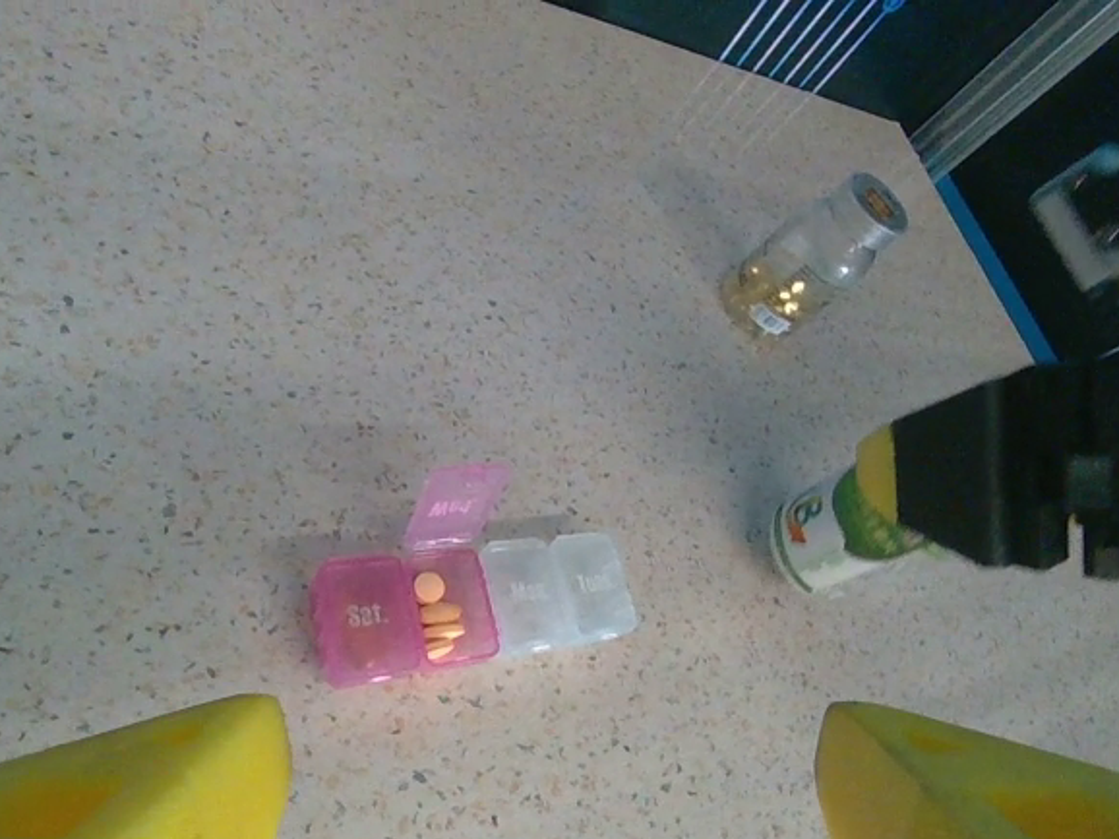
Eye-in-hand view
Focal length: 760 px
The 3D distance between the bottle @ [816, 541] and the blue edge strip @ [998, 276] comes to 507 mm.
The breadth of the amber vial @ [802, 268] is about 47 mm.
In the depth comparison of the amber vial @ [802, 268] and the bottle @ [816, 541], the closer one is the bottle.
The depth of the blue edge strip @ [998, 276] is 679 mm.
